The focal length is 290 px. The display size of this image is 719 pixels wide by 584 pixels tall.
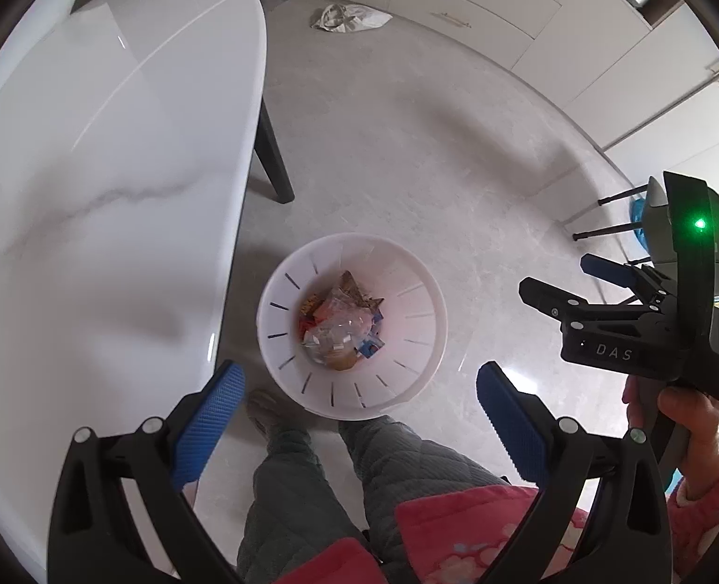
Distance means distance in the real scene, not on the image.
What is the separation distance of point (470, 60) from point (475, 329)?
1386 millimetres

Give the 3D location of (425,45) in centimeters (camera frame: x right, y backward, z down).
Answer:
(33.9, -106.0, -127.1)

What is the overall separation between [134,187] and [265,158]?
1.734 ft

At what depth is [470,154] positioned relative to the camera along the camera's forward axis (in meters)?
1.011

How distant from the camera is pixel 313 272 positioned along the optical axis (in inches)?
17.79

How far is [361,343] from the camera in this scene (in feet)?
1.808

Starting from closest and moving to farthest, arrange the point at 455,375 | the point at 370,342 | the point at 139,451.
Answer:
1. the point at 139,451
2. the point at 370,342
3. the point at 455,375

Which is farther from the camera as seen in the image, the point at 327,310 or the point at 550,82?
the point at 550,82

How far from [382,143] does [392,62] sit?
0.525 m

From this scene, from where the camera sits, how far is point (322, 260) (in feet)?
1.411

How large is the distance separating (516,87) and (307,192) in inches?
52.25

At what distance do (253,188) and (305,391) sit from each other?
745 millimetres

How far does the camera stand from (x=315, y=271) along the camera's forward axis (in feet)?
1.487

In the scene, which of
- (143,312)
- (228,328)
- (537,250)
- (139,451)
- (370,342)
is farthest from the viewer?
(537,250)

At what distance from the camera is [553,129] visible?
1.131 m

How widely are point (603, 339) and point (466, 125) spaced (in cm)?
122.6

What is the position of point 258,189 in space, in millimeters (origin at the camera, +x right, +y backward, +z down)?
(-335, -876, -339)

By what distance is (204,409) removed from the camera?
7.6 cm

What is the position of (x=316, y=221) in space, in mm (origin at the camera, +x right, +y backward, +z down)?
(-135, -893, -222)

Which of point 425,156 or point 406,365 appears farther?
point 425,156

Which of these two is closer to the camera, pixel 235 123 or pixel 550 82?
pixel 235 123

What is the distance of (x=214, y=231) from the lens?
0.138 m

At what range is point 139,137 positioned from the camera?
0.439 feet
